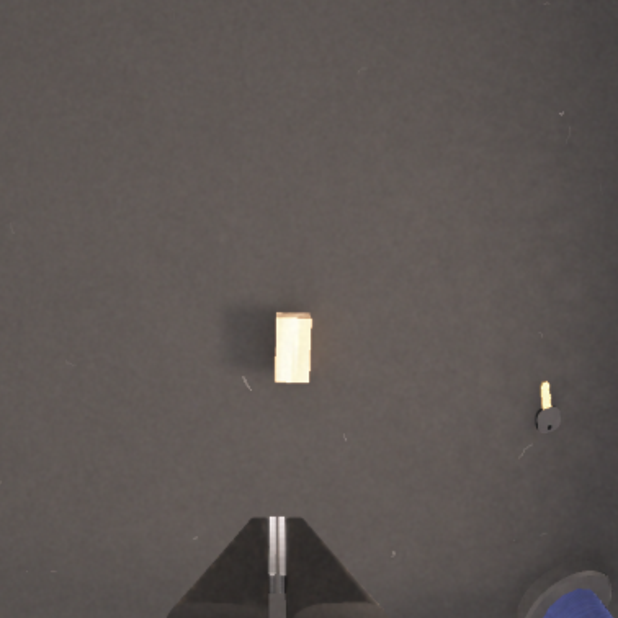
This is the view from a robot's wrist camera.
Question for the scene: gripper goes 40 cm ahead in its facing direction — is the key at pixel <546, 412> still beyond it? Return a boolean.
false
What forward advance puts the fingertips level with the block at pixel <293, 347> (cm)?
19.1 cm forward.
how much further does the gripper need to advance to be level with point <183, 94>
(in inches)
Point <183, 94> is 8.3 in ahead.
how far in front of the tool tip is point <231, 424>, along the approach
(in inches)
8.2 in forward.
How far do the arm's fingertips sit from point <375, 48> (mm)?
About 286 mm.
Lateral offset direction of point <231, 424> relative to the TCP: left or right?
left
